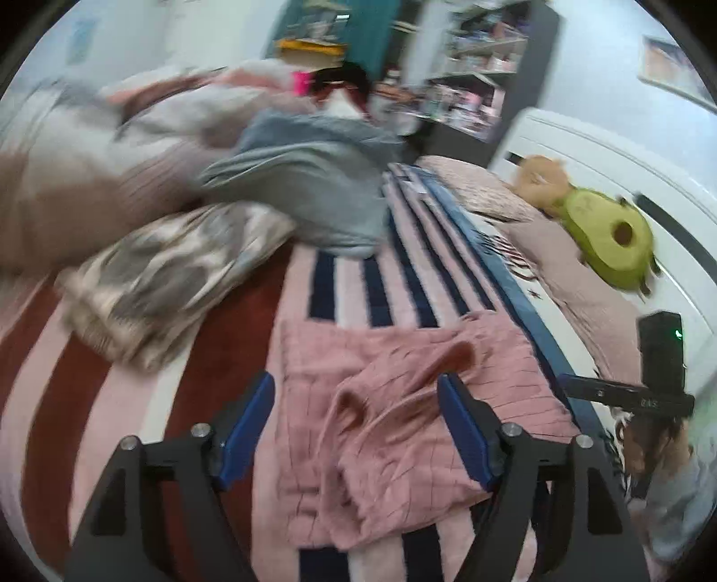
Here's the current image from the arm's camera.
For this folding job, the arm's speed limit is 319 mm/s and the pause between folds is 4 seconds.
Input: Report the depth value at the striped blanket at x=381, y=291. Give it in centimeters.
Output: 38.0 cm
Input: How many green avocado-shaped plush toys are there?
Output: One
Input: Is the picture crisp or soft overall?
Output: Soft, with some blur
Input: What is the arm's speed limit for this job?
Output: The arm's speed limit is 319 mm/s.
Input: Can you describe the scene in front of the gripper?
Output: The gripper is over a bed with striped bedding, and a crumpled pink cloth lies in front of it. Other fabrics and bulky bedding are piled on the left and toward the back. Pillows and plush toys sit by a white headboard on the right, and a cluttered shelf stands in the background.
